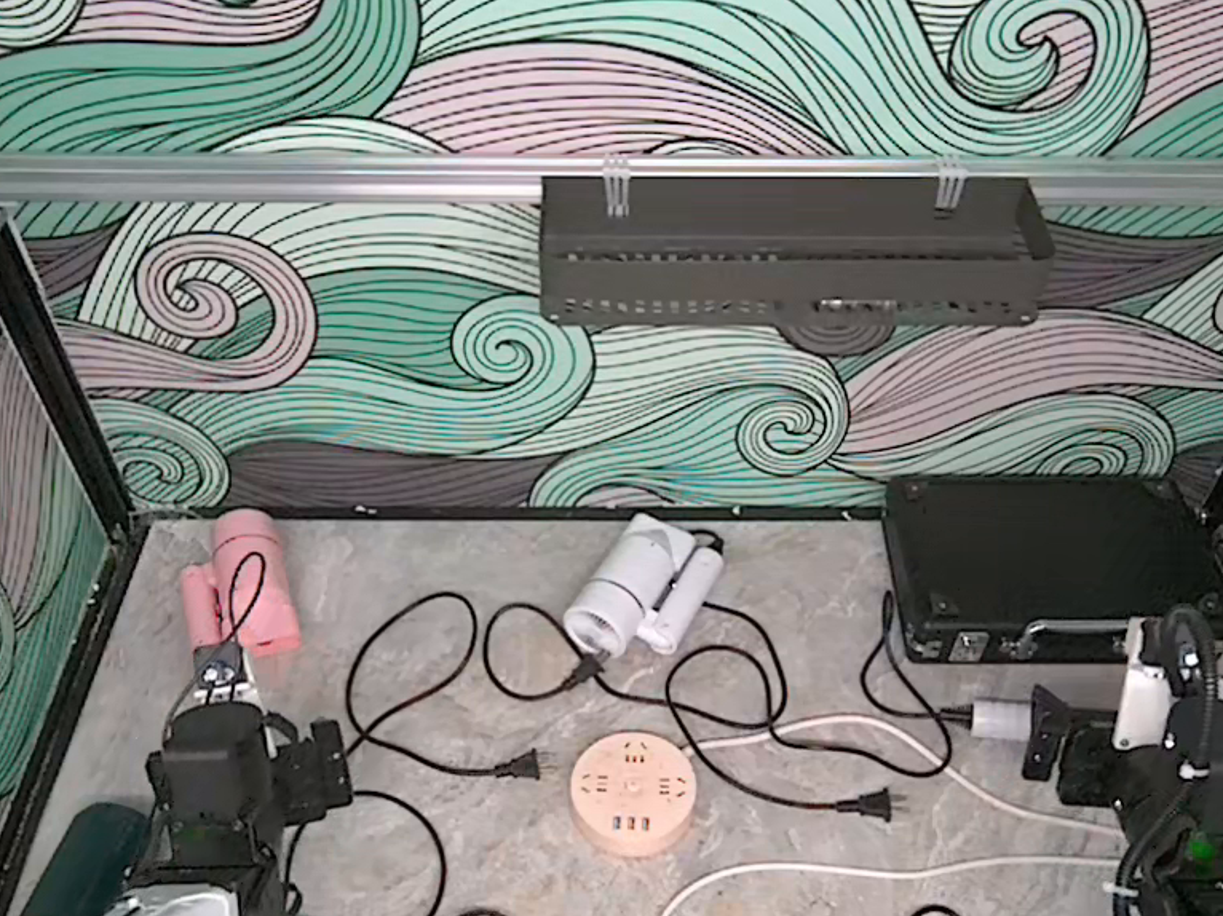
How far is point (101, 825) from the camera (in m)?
0.933
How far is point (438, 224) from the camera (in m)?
1.028
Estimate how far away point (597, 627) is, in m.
1.081
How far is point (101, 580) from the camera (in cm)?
124.9
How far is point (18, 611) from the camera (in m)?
1.086
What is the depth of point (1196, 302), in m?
1.087
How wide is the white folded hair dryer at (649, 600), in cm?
12.2
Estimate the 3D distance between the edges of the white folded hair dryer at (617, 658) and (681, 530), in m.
0.157
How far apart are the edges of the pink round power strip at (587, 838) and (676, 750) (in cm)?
10.9
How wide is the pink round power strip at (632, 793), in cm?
10.7
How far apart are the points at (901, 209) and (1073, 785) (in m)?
0.491
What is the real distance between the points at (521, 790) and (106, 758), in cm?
37.7
